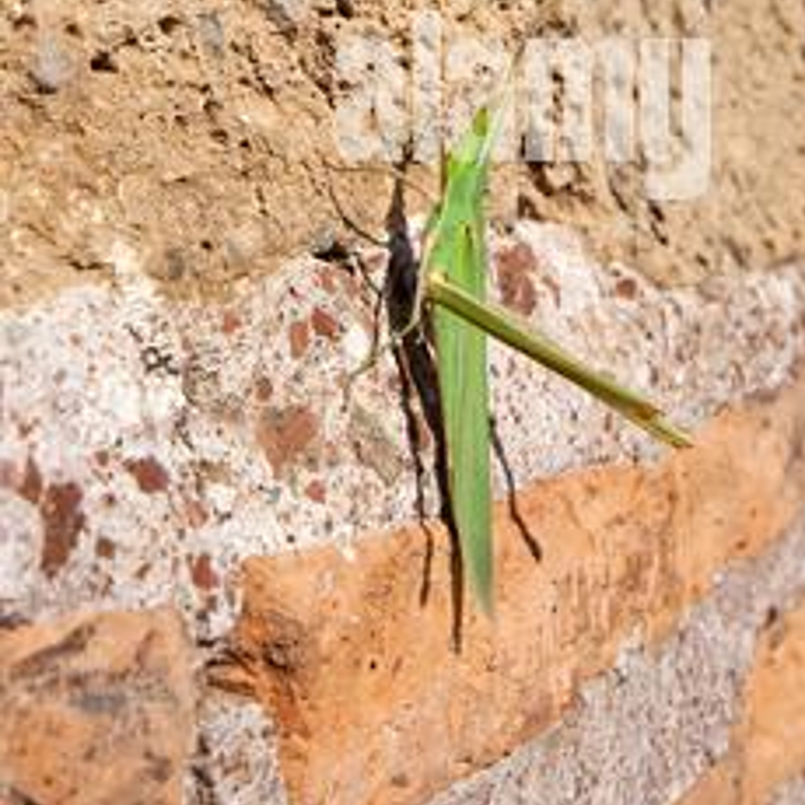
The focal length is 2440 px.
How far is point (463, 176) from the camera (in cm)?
34.4
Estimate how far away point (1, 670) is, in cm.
27.4
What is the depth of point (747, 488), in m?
0.430
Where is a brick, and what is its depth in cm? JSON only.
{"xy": [540, 645], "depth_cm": 35.4}
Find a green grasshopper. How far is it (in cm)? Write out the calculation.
Pixel: (470, 348)
Opposite edges: (474, 117), (491, 610)
Apparent size = √((491 − 474)² + (610 − 117)²) = 493 px
Physical size ≈ 6.7 cm
Depth = focal length × physical size / apparent size = 2440 × 6.7 / 493 = 33.2 cm
